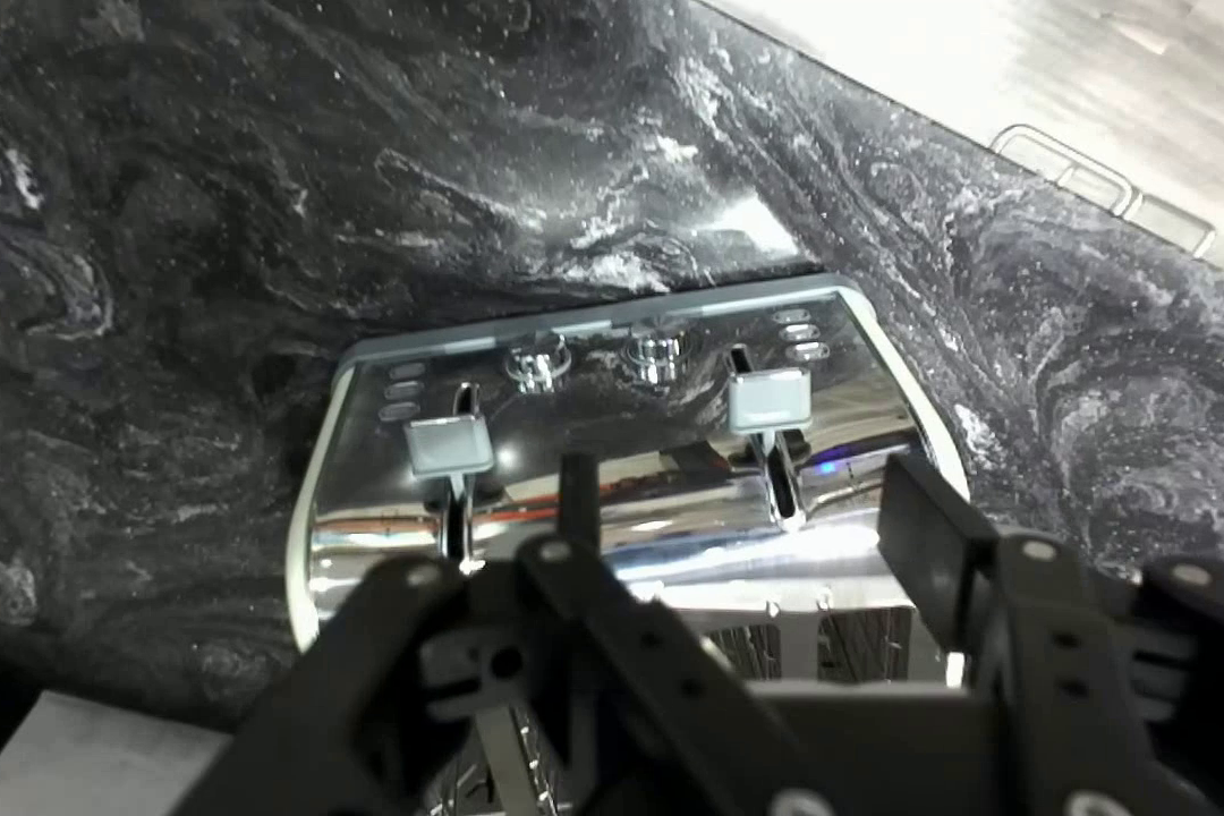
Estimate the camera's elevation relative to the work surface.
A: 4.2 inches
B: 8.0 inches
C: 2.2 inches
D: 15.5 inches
D
